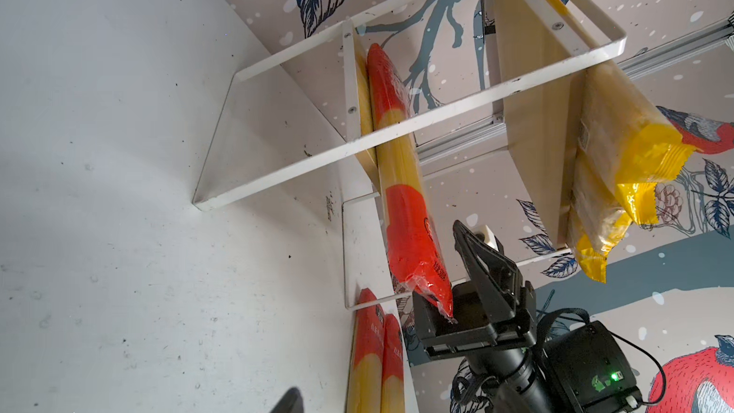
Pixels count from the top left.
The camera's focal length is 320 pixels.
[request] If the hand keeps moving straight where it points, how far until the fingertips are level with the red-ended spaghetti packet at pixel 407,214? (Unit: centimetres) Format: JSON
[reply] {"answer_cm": 16.5}
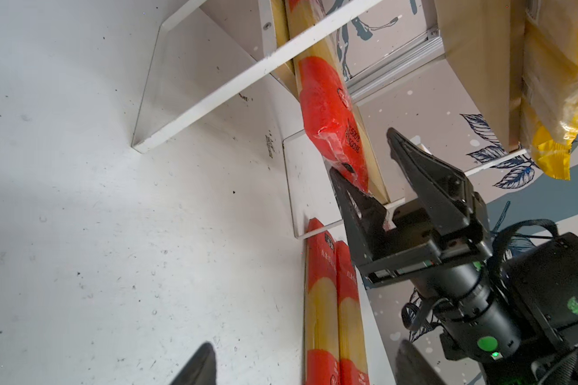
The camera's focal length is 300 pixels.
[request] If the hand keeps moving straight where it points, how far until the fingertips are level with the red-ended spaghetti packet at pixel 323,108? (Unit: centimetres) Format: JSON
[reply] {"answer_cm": 15.0}
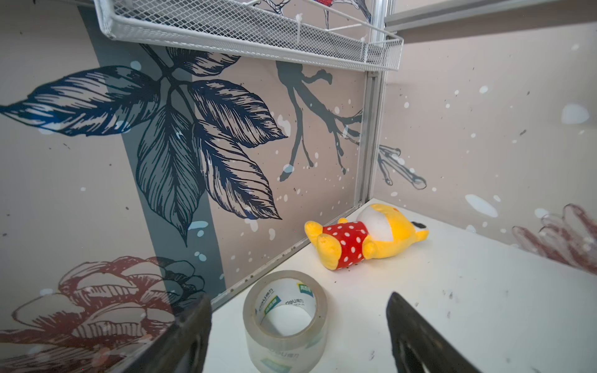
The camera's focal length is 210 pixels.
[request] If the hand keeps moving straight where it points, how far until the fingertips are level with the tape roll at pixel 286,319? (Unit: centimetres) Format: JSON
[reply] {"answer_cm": 11.5}
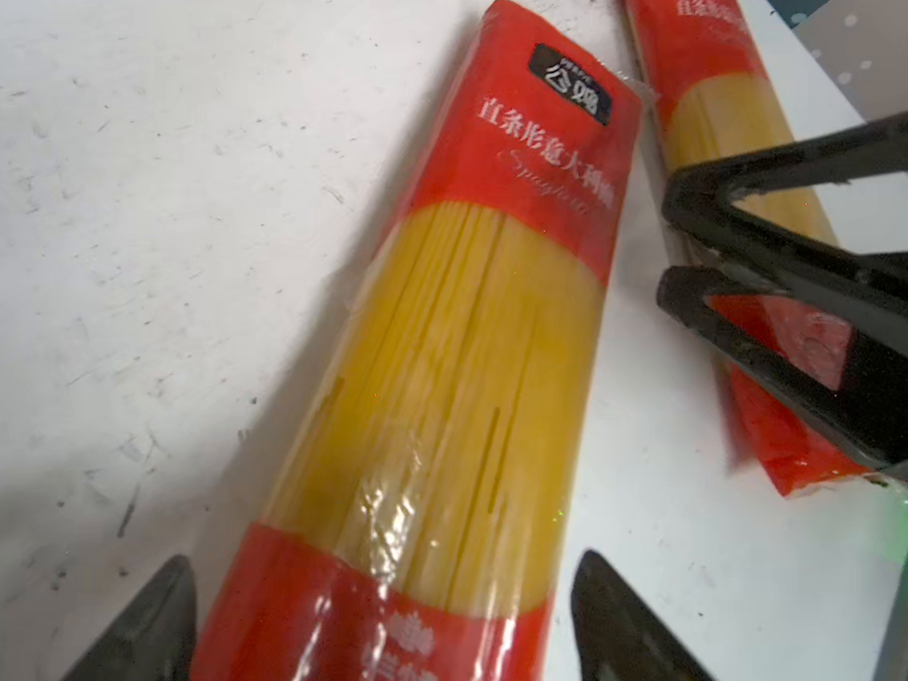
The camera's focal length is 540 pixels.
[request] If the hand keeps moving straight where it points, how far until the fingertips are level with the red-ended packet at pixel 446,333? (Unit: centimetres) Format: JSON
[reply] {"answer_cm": 7.0}
